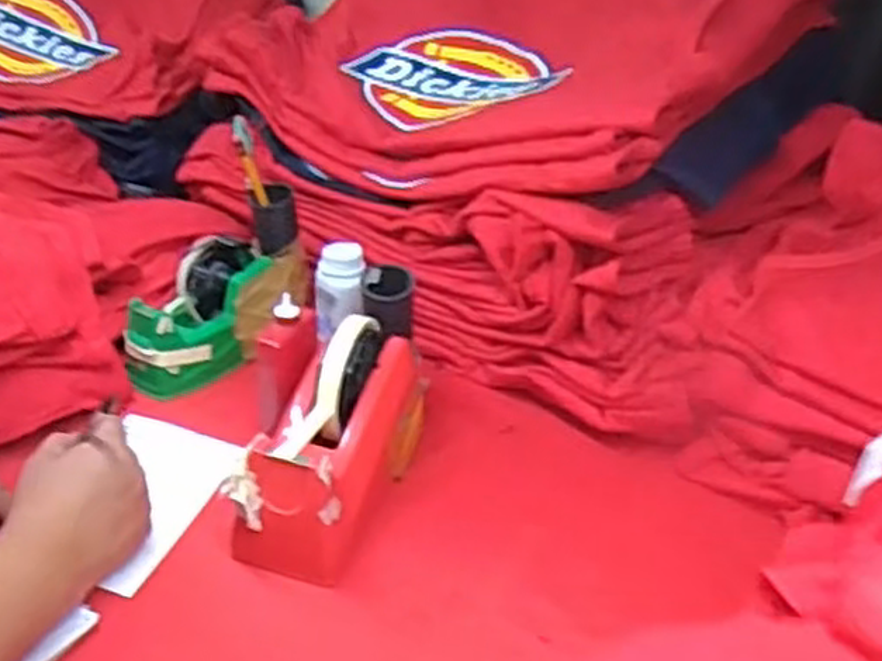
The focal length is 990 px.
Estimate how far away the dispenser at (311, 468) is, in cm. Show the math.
Edges: (400, 336), (260, 569)
Real size ≈ 18.7 cm
Apparent size = sqrt((400 - 260)^2 + (569 - 336)^2) = 272 px
Depth = focal length * real size / apparent size = 990 * 18.7 / 272 = 68.1 cm
